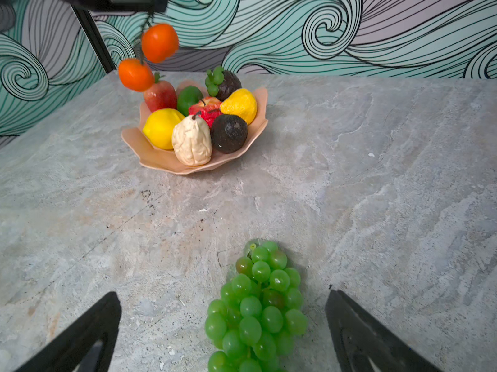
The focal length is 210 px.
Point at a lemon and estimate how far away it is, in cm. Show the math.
Pixel: (163, 119)
Edge pixels: (155, 146), (168, 108)
Size in pixels = sqrt((168 - 155)**2 + (146 - 108)**2) = 40 px
True size ~ 6.5 cm
Depth = focal length * true size / size in pixels = 210 * 6.5 / 40 = 34.1 cm
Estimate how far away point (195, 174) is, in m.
0.36
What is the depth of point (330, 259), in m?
0.24
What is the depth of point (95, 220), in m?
0.33
